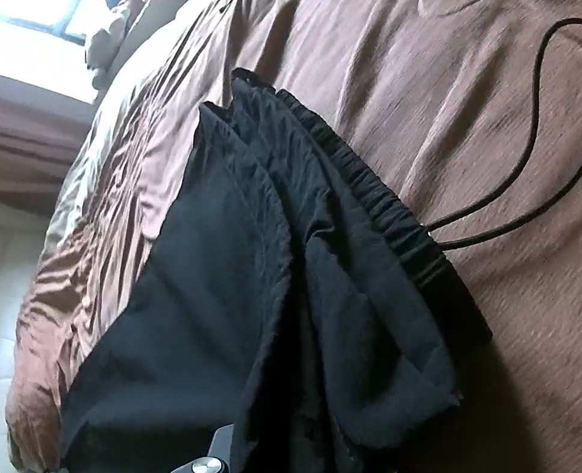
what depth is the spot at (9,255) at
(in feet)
4.7 ft
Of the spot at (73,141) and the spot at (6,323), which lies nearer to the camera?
The spot at (6,323)
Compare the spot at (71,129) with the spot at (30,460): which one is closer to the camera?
The spot at (30,460)
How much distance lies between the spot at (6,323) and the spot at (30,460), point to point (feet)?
2.1 ft
